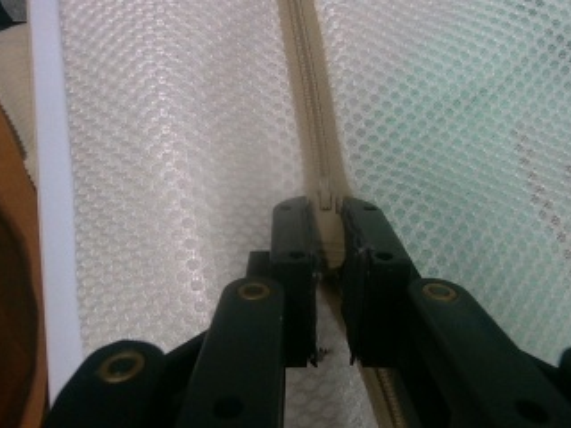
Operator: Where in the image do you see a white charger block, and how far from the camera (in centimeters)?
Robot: no white charger block in this image
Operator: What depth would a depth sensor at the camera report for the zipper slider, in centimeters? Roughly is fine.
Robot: 10 centimeters
